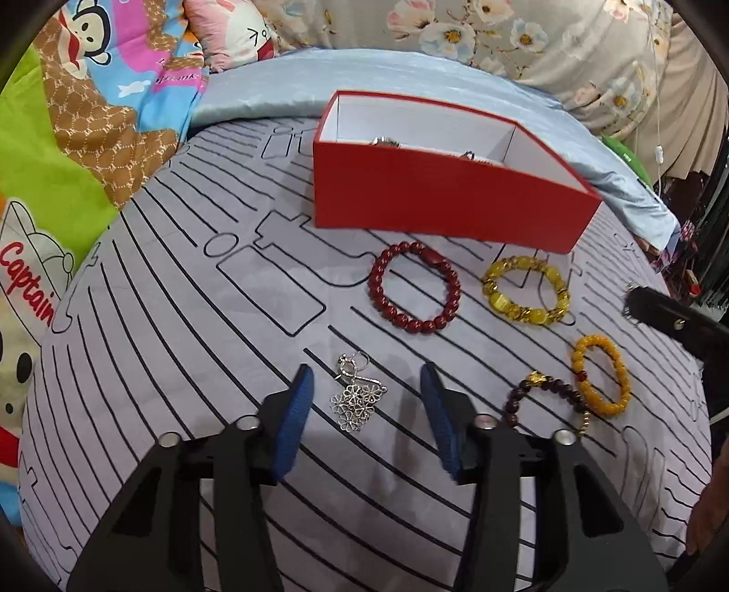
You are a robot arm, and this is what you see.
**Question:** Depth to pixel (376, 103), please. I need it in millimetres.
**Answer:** approx. 265 millimeters

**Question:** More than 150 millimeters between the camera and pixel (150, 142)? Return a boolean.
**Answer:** true

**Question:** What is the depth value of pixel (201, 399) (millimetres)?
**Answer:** approx. 115 millimeters

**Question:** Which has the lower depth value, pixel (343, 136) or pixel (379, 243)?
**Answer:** pixel (379, 243)

